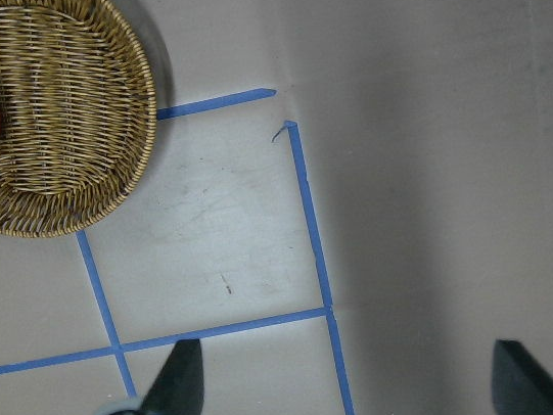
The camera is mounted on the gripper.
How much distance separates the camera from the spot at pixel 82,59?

44.8 cm

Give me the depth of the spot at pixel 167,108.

46.2 cm

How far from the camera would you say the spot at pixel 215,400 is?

55.5 cm

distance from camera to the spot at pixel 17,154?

47.4 cm

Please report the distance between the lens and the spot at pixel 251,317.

52.4 cm

